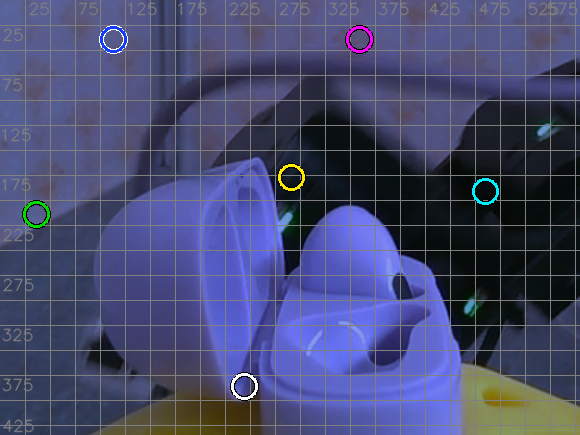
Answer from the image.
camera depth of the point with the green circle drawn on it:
830 millimetres
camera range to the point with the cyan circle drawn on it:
252 millimetres
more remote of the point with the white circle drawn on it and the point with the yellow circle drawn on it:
the point with the yellow circle drawn on it
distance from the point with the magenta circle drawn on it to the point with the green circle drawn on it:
438 millimetres
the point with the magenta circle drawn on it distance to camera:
781 millimetres
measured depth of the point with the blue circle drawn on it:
842 millimetres
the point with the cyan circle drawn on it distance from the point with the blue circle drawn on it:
694 millimetres
